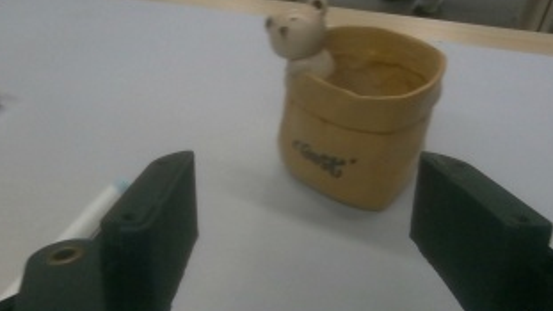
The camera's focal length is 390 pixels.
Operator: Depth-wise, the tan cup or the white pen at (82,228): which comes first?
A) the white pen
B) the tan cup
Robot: B
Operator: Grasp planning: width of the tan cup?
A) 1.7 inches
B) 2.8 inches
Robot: B
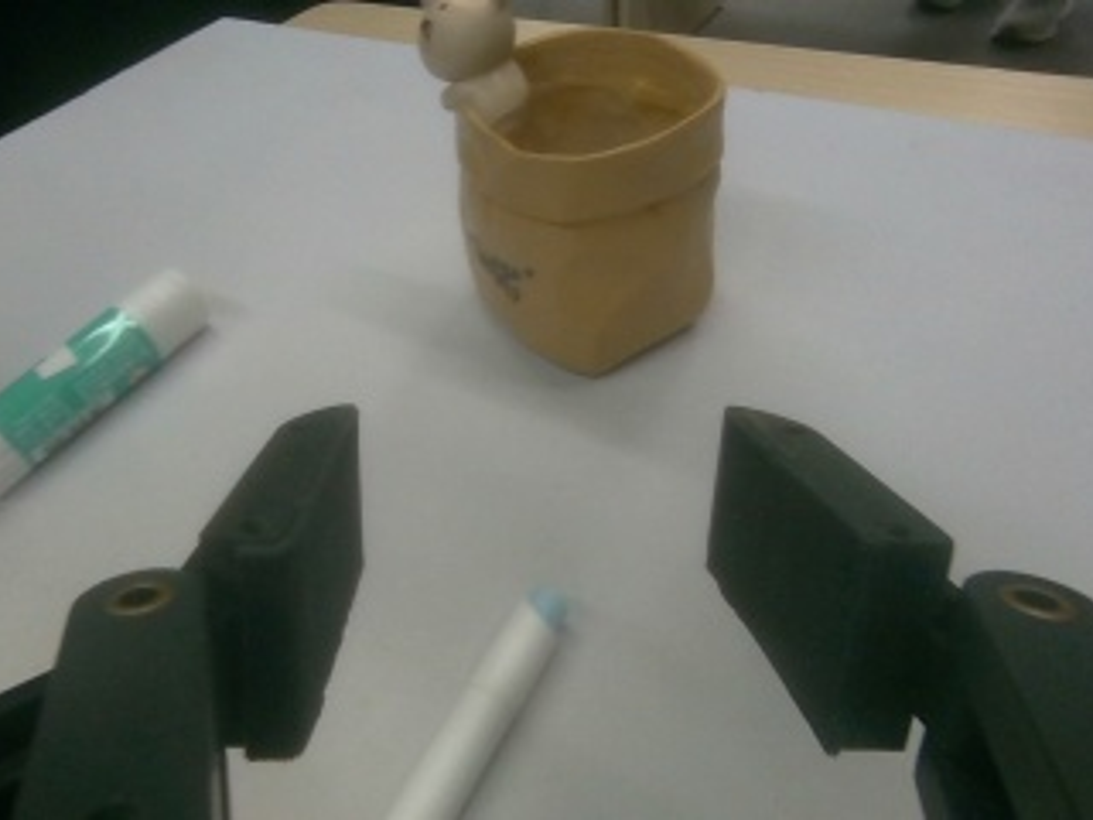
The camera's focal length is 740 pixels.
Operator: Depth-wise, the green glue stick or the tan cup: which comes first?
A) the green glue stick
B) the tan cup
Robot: B
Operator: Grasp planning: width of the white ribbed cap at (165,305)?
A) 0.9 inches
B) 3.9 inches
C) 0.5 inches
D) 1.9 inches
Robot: A
